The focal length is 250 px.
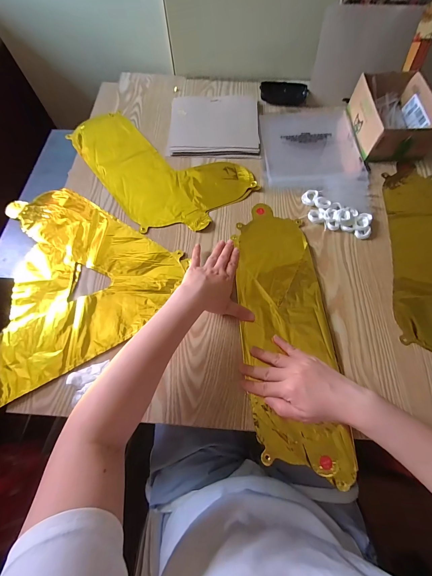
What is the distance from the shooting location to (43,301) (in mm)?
418

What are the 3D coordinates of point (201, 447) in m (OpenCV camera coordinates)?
(-0.028, 0.297, 0.469)

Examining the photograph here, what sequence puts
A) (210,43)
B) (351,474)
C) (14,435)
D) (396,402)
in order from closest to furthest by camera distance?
(351,474) → (396,402) → (210,43) → (14,435)

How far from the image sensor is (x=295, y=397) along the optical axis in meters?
0.32

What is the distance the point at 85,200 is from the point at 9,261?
18.2 centimetres

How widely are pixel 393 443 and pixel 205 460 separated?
31.1 centimetres

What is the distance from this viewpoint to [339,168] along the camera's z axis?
54.0 centimetres

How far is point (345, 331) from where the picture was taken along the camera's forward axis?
394 millimetres

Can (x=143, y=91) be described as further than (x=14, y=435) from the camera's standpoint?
No

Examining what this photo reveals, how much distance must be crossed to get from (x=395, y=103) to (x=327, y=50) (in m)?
0.19

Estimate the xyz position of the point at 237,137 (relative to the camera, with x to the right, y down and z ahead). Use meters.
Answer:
(0.047, -0.340, 0.569)

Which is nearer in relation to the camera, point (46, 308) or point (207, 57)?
point (46, 308)

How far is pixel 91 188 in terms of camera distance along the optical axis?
0.52 m

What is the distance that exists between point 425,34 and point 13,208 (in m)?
0.93

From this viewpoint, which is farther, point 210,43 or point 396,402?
point 210,43

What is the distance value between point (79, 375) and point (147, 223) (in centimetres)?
28.5

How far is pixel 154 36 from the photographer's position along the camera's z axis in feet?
2.88

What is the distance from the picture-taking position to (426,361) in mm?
374

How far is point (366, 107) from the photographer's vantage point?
1.710ft

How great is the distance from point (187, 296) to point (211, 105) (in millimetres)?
525

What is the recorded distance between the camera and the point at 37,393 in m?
0.37

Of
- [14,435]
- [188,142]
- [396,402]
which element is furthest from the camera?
[14,435]

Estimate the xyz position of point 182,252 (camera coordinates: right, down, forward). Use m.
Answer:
(-0.059, -0.063, 0.451)
